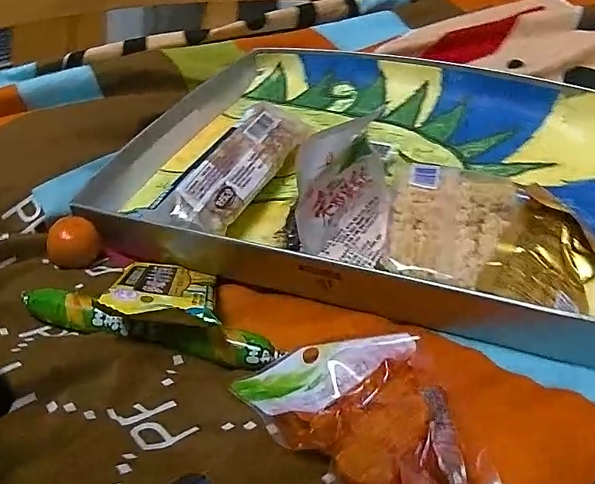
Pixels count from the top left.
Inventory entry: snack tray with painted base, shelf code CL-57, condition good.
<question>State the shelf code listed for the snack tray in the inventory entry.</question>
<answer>The shelf code listed for the snack tray is CL-57.</answer>
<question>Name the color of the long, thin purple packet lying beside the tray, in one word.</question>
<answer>Green</answer>
<question>Quick check: how far is the orange ball @ x=73, y=240 from the shallow metal tray @ x=441, y=301? Use a full sentence.</question>
<answer>The actual distance between the orange ball @ x=73, y=240 and the shallow metal tray @ x=441, y=301 is close to 8 inches.</answer>
<question>Of the shallow metal tray @ x=441, y=301 and the orange ball @ x=73, y=240, which is a longer way from the camera? Use a full sentence.</question>
<answer>Between the orange ball @ x=73, y=240 and the shallow metal tray @ x=441, y=301, the one that lies farther from the camera is the orange ball.</answer>
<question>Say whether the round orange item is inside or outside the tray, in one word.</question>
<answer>Outside</answer>
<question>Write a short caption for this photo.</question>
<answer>Packaged snacks in and around a decorated tray</answer>
<question>Report the depth value at the green stick packet @ x=148, y=324. Use a full sentence.</question>
<answer>Relative to the camera, the green stick packet @ x=148, y=324 sits at a depth of 10 inches.</answer>
